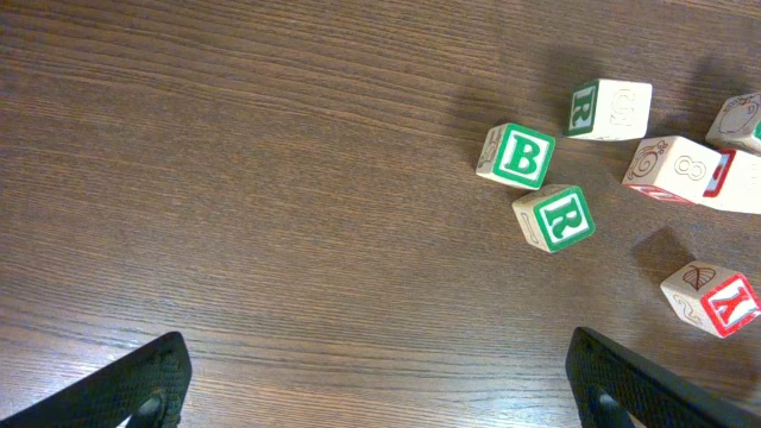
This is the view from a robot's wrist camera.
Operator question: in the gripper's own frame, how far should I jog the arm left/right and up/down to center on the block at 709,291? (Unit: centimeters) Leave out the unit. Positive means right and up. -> (19.4, -6.8)
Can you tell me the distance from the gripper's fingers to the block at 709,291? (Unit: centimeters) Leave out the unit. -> 23.4
